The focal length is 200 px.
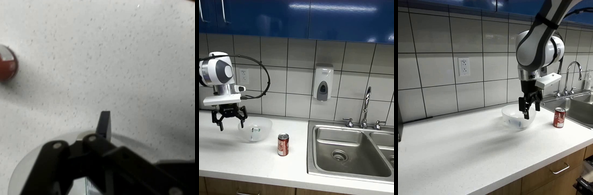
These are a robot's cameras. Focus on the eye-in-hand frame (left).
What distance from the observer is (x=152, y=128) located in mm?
304

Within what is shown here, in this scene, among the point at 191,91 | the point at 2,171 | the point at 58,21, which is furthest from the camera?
the point at 2,171

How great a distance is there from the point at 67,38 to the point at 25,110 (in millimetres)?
139

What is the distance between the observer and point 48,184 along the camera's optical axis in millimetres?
83

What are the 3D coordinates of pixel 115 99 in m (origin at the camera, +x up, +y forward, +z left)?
(-0.003, 0.307, -0.029)

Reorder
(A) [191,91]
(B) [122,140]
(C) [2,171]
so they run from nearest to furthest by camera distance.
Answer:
(A) [191,91] < (B) [122,140] < (C) [2,171]

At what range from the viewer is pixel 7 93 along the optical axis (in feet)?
1.141

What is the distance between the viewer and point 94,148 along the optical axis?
0.104 m

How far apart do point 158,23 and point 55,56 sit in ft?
0.526

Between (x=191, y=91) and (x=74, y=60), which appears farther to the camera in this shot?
(x=74, y=60)

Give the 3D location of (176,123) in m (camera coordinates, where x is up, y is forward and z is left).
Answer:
(-0.041, 0.293, -0.122)

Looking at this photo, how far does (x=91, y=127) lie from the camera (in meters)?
0.329

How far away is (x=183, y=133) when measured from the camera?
294mm

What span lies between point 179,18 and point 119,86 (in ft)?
0.420

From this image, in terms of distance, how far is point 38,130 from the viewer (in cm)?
35.3

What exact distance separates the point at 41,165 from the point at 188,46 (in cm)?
24.8

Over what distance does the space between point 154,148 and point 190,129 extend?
0.209ft

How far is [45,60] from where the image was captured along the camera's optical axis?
1.043 ft

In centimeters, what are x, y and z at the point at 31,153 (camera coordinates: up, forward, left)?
(-6.9, 26.2, 8.1)

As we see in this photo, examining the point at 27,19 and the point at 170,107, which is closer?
the point at 170,107

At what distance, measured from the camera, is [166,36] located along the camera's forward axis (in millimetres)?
266

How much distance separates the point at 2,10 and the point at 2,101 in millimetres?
142

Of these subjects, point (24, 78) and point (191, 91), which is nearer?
point (191, 91)
